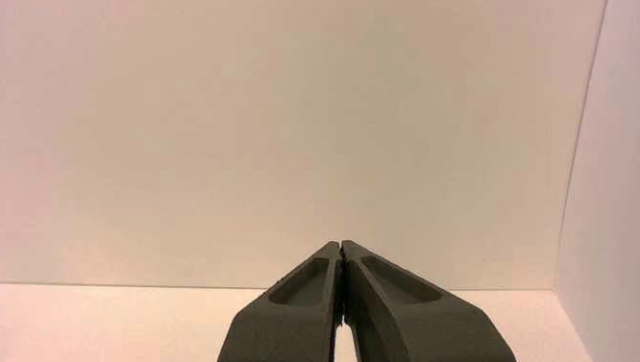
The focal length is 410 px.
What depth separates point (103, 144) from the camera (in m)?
0.600

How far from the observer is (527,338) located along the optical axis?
0.538 metres

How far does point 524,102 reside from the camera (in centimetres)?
51.3

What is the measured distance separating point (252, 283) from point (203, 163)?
8.47 inches

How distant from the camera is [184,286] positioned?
68.6cm

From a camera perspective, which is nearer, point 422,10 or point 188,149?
point 422,10

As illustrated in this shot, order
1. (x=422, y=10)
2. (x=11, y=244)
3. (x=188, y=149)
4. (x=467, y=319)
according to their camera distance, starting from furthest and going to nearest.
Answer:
(x=11, y=244), (x=188, y=149), (x=422, y=10), (x=467, y=319)

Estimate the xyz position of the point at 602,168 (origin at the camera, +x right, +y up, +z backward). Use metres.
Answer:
(0.345, 0.015, -0.497)

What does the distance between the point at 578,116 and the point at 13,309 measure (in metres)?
0.882

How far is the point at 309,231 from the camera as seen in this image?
1.998 feet

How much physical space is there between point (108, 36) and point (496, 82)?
50.3cm

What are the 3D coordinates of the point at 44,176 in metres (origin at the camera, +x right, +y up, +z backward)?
(-0.434, 0.008, -0.638)

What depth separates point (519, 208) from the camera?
0.574 m

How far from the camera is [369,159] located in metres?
0.555

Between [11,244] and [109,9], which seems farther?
[11,244]

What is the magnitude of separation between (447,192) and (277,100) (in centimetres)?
26.5

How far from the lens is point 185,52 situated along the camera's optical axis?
1.732 ft

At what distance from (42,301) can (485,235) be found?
0.711 metres

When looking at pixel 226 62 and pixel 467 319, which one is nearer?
pixel 467 319

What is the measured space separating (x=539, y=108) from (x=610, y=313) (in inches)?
10.35

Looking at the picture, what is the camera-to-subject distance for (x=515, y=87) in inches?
19.96

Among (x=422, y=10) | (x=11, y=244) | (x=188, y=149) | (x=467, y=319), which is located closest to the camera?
(x=467, y=319)

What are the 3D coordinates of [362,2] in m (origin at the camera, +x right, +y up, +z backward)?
(0.050, 0.211, -0.481)
